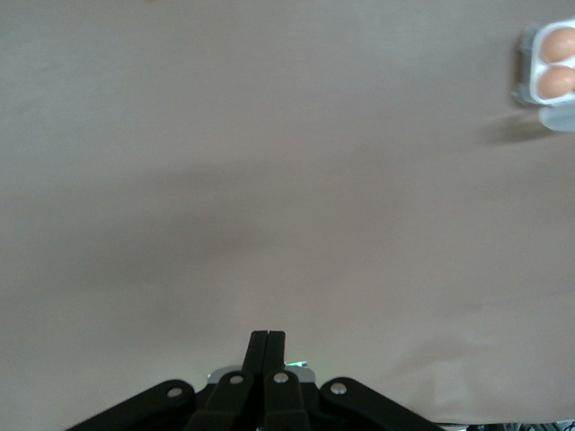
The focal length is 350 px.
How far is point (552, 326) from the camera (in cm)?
64.9
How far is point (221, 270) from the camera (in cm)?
59.1
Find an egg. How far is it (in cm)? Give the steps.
Pixel: (558, 45)
Endpoints: (557, 30), (557, 61)
Size in pixels = 61 − 30 = 31 px
Physical size ≈ 3.7 cm
Depth = focal length × physical size / size in pixels = 350 × 3.7 / 31 = 41.8 cm
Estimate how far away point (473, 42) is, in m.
0.468
